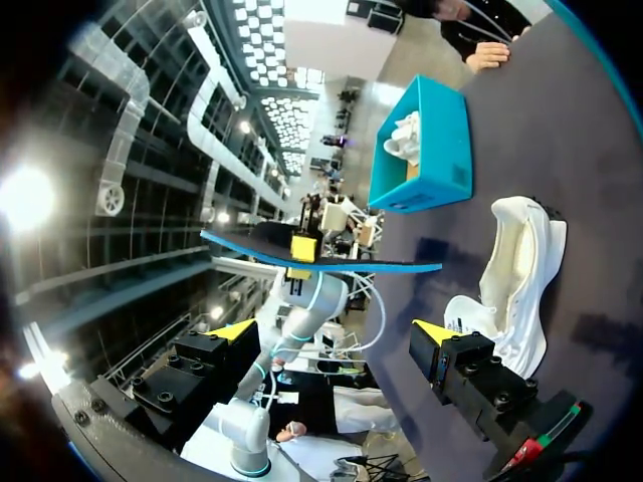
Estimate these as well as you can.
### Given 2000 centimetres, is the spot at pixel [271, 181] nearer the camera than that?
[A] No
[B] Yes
B

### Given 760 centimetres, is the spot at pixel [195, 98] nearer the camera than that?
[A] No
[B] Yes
B

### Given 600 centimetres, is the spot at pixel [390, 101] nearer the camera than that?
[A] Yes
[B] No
A

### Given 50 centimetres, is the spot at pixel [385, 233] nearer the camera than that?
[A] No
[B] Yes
A

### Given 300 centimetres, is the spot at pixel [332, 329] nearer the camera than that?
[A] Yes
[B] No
B

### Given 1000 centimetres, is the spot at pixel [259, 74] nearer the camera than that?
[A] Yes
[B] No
A

